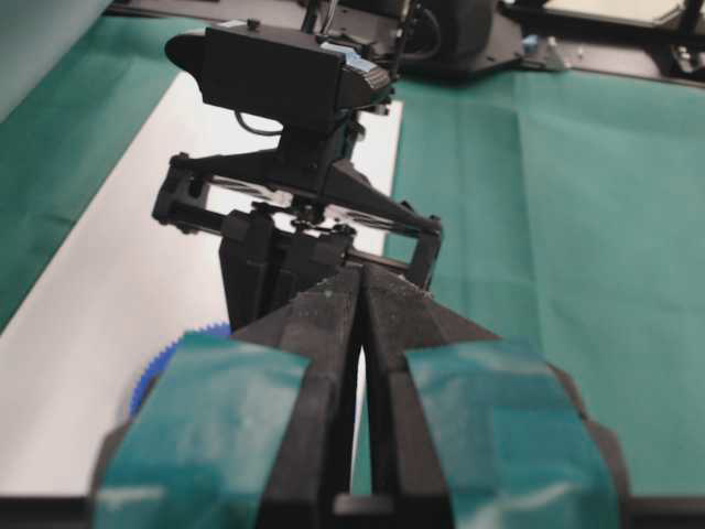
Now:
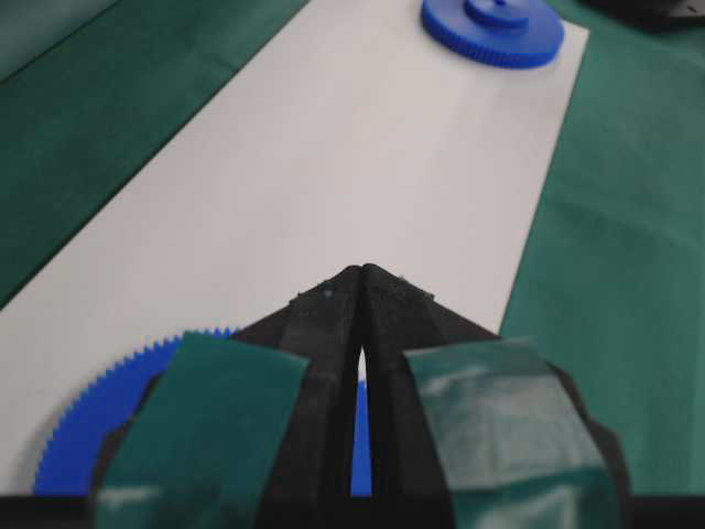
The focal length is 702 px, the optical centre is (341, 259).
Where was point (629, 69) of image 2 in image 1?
[444, 129]
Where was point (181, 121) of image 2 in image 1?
[25, 290]
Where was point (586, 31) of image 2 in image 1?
[400, 104]
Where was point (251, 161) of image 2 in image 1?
[100, 312]
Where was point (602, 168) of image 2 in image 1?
hidden
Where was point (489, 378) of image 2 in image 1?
on the gripper
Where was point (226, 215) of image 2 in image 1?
[83, 373]
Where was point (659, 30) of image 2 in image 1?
[465, 84]
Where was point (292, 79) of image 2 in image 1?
[129, 219]
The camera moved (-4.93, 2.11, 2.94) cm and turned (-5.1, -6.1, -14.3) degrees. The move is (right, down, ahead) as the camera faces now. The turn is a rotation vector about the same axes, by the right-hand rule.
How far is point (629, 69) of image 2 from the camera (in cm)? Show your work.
In image 1: (444, 129)
Lens distortion: small
Without the rotation = (444, 129) rotated by (5.1, 6.1, 14.3) degrees = (562, 100)
Disparity in x = 562 − 629 = -67 px
Pixels from centre = 562 − 341 = 221 px
Depth = (focal length × move right − pixels from centre × move ahead) ÷ disparity = (702 × (-4.93) − 221 × 2.94) ÷ (-67) = (-3460.86 − 649.74) ÷ (-67) = -4110.6 ÷ (-67) = 61.4 cm
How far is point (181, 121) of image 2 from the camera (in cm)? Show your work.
In image 1: (25, 290)
Lens distortion: small
Without the rotation = (25, 290) rotated by (5.1, 6.1, 14.3) degrees = (119, 161)
Disparity in x = 119 − 181 = -62 px
Pixels from centre = 119 − 341 = -222 px
Depth = (focal length × move right − pixels from centre × move ahead) ÷ disparity = (702 × (-4.93) − (-222) × 2.94) ÷ (-62) = (-3460.86 − (-652.68)) ÷ (-62) = -2808.18 ÷ (-62) = 45.3 cm
